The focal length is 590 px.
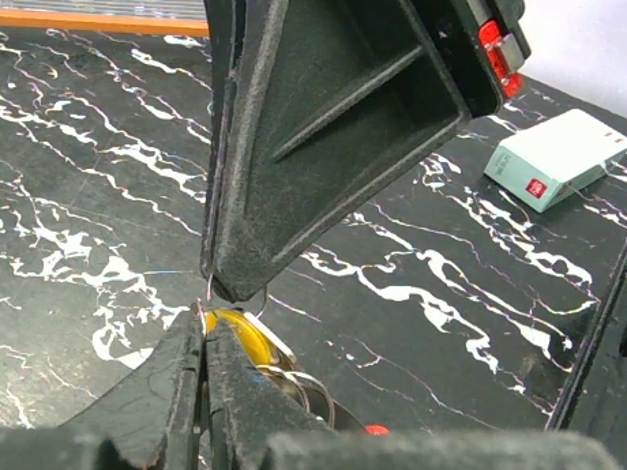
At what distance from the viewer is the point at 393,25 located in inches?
6.31

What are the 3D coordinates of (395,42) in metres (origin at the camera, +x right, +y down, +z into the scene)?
(0.021, -0.050, 0.163)

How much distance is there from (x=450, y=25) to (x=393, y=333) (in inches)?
8.97

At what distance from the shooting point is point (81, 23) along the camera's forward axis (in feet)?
1.63

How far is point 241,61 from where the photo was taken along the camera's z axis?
15.1cm

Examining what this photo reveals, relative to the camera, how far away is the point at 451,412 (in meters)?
0.33

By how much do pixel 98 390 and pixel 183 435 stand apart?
0.23 m

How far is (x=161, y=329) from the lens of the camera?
31.5 centimetres

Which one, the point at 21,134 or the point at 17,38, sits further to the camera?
the point at 17,38

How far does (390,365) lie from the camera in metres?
0.34

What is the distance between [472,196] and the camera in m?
0.48

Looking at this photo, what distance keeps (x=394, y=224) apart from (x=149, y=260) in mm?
177

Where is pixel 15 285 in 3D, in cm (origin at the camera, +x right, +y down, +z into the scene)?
(-16.8, 2.8, 30.9)

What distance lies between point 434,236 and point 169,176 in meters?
0.19

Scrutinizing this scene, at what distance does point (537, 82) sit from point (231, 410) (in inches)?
25.40

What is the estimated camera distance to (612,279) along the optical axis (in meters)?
0.45

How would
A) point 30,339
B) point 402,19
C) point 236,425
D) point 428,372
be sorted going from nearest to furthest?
1. point 236,425
2. point 402,19
3. point 30,339
4. point 428,372

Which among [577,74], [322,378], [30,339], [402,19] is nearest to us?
[402,19]

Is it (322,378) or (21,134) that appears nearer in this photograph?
(322,378)

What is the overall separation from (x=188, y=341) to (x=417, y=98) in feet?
0.31

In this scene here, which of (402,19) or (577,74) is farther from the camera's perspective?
(577,74)

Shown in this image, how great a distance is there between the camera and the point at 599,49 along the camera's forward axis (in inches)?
26.70

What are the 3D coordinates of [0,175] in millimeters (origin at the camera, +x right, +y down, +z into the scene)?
(-210, -41, 369)
